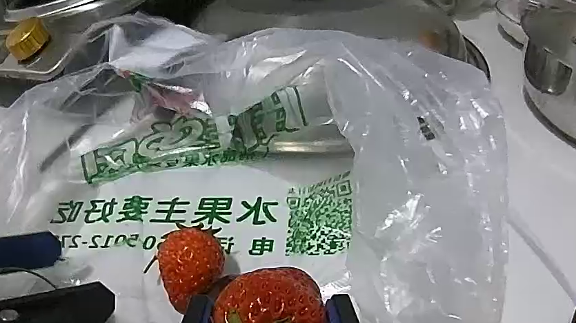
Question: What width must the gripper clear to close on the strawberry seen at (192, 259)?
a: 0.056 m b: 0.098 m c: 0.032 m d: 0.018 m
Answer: c

